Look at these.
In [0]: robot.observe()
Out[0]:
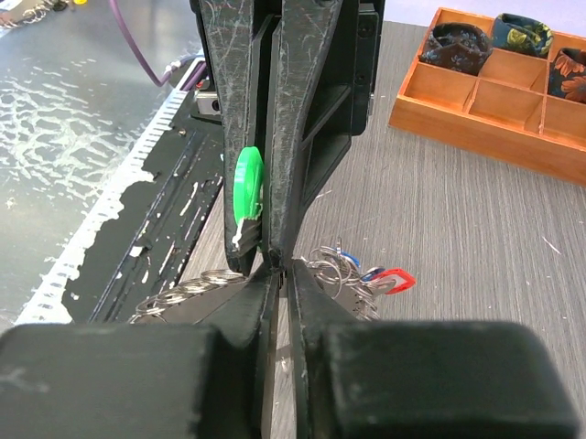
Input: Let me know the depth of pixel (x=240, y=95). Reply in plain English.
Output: 10.3 centimeters from the camera.
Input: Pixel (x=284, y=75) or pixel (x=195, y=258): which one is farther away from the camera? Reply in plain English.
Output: I'd go with pixel (x=195, y=258).
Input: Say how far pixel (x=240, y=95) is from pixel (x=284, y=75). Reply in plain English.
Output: I get 1.4 centimeters.
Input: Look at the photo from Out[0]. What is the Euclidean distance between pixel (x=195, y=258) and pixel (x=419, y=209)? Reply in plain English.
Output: 25.6 centimeters
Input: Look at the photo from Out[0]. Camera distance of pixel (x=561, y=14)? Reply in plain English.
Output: It's 62.3 centimeters away.
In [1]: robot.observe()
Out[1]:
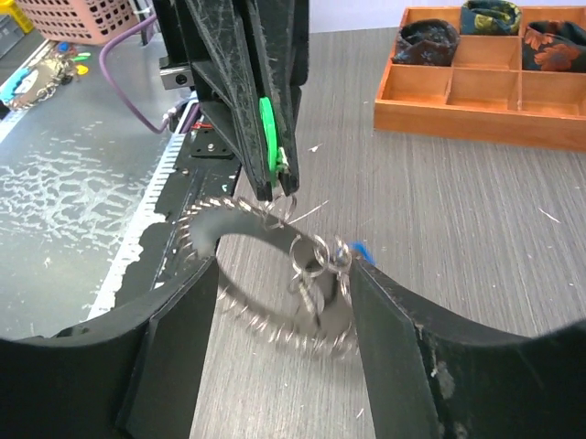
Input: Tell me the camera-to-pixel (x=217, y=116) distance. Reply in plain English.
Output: 18.1 centimeters, roughly.
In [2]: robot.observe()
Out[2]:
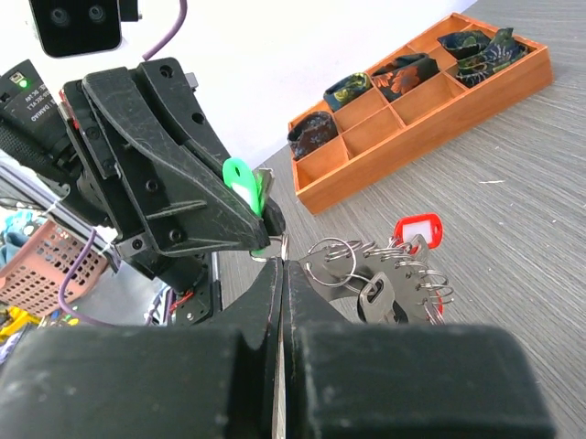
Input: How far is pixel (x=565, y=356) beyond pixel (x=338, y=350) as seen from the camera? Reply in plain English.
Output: Around 21.8 centimeters deeper.
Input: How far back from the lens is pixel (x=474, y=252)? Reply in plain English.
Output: It's 34.6 centimeters away.
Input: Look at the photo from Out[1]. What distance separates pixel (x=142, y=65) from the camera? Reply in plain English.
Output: Its depth is about 71.6 centimeters.
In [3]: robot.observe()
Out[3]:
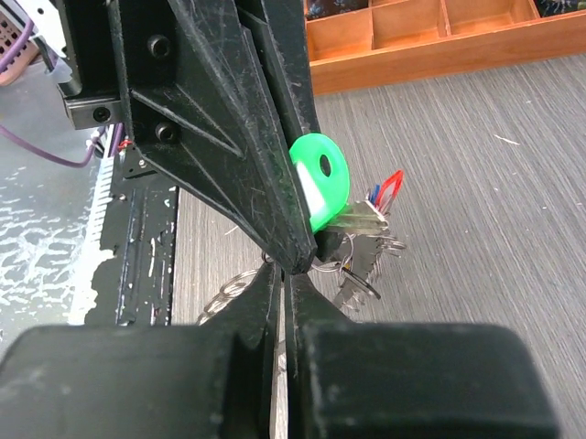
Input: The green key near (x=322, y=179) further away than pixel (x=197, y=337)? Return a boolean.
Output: true
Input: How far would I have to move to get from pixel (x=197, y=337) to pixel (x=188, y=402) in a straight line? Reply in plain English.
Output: Roughly 0.6 centimeters in a straight line.
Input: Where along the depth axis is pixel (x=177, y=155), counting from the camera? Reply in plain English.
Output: Around 13.2 centimeters.
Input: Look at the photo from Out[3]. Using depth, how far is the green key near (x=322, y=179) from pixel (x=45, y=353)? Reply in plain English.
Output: roughly 7.0 centimeters
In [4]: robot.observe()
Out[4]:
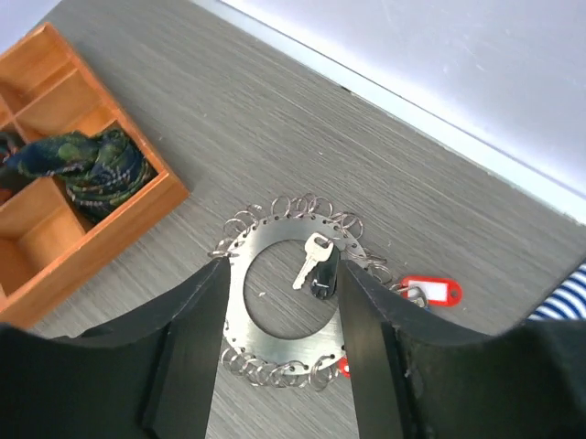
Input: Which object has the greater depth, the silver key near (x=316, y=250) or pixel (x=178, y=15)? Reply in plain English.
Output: The farther one is pixel (x=178, y=15).
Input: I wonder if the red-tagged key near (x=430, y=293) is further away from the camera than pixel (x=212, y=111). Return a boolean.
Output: false
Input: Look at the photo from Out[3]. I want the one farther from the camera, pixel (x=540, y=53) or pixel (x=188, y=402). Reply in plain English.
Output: I think pixel (x=540, y=53).
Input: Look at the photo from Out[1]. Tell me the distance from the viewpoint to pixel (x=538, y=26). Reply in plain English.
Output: Estimated at 47.8 centimeters.
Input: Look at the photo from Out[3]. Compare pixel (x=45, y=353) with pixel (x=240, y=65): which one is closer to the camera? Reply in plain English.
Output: It's pixel (x=45, y=353).
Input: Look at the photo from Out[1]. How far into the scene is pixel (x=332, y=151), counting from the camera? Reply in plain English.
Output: Roughly 50.0 centimeters.
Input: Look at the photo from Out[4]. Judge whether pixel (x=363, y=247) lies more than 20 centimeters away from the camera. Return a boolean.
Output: true
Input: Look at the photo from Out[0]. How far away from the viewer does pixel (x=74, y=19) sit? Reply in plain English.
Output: Around 62.8 centimeters.
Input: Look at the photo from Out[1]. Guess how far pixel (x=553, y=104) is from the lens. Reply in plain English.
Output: Roughly 48.0 centimeters from the viewpoint.
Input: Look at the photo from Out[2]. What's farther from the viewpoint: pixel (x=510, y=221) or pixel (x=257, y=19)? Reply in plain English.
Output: Pixel (x=257, y=19), by depth.
